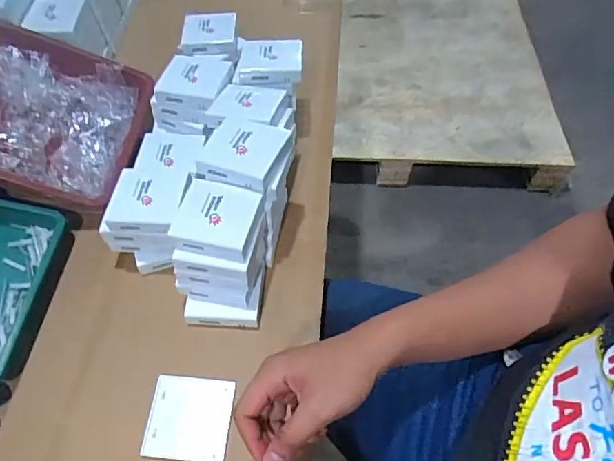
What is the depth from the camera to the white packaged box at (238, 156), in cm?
55.1
